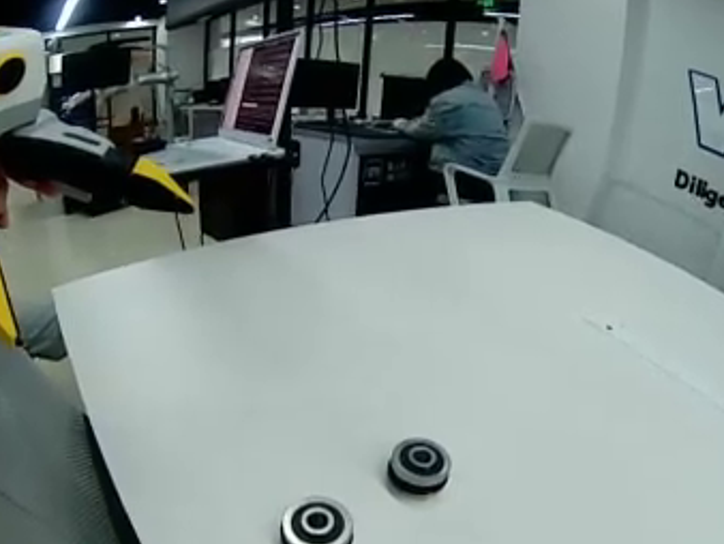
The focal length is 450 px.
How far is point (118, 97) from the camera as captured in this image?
11.631 feet

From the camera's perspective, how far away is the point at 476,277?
0.639 metres

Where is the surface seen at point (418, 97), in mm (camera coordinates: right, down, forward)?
(448, -1362, 3307)

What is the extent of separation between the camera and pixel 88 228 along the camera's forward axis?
3.010m

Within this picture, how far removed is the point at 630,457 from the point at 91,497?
442 millimetres

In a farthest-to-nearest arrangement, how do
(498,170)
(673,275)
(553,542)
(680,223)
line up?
(498,170), (680,223), (673,275), (553,542)

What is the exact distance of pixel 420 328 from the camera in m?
0.485

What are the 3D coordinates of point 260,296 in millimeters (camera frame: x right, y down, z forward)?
(-118, 27, 518)

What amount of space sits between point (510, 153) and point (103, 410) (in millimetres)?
1942

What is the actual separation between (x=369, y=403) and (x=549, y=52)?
2.566m

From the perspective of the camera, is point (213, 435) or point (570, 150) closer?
point (213, 435)

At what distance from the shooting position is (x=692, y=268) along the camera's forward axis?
1.052 meters

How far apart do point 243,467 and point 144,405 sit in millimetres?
111

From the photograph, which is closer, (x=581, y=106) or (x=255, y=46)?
(x=255, y=46)

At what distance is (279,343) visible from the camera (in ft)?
1.409

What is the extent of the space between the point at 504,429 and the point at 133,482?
29.1 centimetres

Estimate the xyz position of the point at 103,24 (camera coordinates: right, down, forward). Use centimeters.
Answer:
(-282.0, -313.5, 413.6)

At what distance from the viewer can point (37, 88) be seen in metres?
0.196

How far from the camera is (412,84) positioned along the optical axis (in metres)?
3.365

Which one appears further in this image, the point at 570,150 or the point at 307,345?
the point at 570,150

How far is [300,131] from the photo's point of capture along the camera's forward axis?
234.2 cm

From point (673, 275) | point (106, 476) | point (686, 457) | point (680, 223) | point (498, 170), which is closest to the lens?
point (106, 476)

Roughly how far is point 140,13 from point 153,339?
557.8 cm
